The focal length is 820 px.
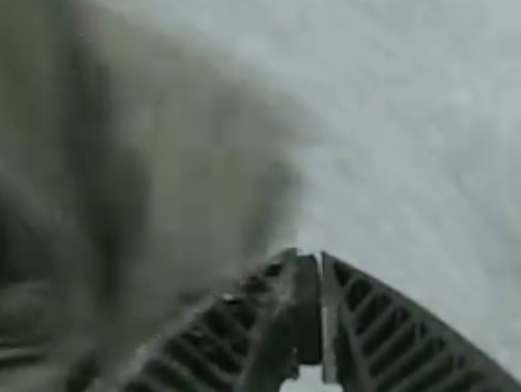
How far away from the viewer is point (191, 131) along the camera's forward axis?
233 mm

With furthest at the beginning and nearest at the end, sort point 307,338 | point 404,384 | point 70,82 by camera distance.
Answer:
point 70,82
point 307,338
point 404,384

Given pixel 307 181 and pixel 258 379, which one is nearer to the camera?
pixel 258 379

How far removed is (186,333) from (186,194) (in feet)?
0.40

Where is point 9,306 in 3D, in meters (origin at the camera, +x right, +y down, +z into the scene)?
(-0.064, 0.028, 0.223)

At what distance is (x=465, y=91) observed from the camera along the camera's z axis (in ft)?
0.79

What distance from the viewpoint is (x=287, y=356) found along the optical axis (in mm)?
123

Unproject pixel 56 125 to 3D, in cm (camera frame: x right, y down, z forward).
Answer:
(-5.3, -1.9, 22.4)

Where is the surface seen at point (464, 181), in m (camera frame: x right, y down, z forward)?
(0.061, -0.004, 0.240)

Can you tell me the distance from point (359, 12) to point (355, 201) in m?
0.06

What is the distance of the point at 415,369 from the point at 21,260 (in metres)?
0.14

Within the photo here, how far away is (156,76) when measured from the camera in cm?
23.1

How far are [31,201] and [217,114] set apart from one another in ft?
0.18

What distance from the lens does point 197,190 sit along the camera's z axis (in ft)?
0.77

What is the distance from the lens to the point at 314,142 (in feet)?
0.77

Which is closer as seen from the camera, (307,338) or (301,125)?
(307,338)

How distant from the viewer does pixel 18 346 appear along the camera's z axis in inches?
8.77

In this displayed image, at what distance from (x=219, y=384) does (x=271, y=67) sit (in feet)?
0.47

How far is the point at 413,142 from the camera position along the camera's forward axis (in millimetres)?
239

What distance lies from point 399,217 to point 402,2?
0.06 metres

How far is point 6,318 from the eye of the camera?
0.22 m

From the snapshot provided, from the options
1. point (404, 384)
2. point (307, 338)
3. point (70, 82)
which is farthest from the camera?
point (70, 82)
